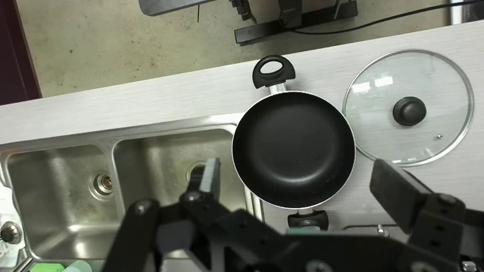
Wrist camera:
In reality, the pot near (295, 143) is twenty-six centimetres wide.
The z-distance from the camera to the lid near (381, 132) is sixty-two centimetres.
